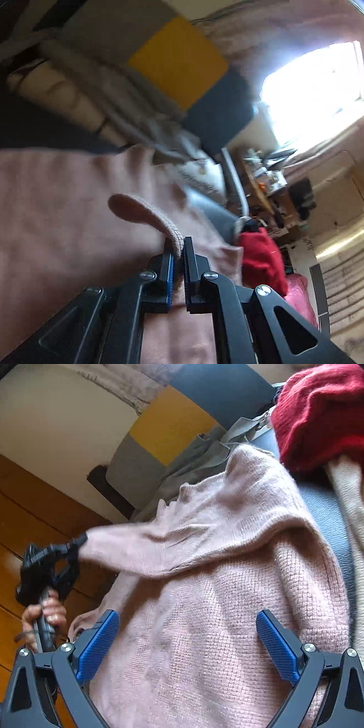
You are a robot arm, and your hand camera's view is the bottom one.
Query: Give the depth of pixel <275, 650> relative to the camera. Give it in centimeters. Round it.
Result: 8 cm
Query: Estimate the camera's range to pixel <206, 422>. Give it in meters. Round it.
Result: 0.70 m
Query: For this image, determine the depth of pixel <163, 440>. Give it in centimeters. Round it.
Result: 80 cm
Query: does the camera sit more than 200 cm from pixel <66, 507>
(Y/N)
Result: N
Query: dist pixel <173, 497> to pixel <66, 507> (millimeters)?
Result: 1113 mm
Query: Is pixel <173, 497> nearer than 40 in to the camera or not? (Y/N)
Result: Y
